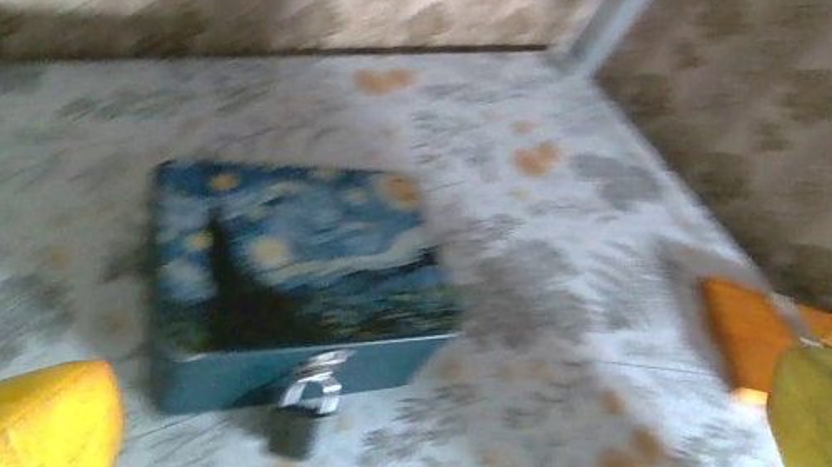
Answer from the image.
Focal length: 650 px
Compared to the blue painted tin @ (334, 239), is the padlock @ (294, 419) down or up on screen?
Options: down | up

down

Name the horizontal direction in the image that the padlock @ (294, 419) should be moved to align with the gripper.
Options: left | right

right

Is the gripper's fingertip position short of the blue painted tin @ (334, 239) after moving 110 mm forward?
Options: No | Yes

Yes

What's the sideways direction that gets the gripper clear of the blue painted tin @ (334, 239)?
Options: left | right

right

